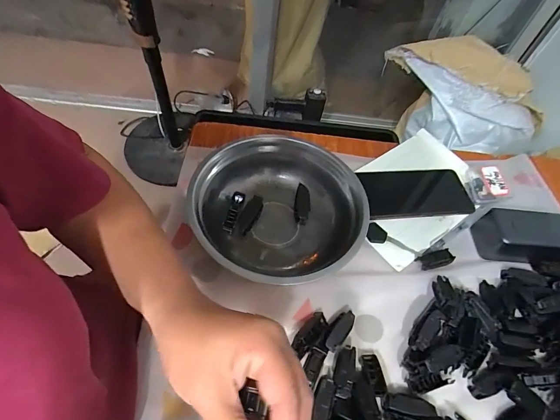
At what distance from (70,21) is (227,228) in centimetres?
179.1

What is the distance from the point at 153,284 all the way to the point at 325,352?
7.83 inches

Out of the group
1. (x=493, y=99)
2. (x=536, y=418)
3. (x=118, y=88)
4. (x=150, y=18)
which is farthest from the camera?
(x=118, y=88)

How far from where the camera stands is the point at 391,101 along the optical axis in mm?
1383

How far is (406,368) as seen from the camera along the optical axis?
34.6cm

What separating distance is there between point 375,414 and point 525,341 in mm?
196

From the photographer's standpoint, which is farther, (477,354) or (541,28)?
(541,28)

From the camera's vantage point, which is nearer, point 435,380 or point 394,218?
point 435,380

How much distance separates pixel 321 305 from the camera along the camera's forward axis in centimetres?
37.3

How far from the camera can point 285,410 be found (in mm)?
173

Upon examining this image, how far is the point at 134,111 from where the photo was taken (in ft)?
4.139

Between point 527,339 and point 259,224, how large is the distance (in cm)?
33.4

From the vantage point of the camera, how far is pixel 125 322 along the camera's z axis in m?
0.329

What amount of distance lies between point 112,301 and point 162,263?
13.2cm

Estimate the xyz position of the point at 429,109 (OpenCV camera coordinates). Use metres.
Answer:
(0.470, -0.314, 1.038)

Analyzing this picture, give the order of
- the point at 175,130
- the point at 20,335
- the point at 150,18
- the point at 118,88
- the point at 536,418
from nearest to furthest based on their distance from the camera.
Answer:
the point at 20,335 < the point at 536,418 < the point at 150,18 < the point at 175,130 < the point at 118,88

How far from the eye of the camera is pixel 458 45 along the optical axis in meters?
0.968

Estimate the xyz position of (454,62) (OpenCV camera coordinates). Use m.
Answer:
(0.500, -0.422, 0.951)

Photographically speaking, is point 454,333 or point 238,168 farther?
point 238,168

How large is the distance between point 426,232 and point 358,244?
0.138 metres

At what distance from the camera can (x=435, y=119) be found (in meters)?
1.024

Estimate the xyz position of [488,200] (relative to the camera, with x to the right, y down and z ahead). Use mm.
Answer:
(294, -13, 466)

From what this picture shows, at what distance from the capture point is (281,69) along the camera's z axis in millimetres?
1246
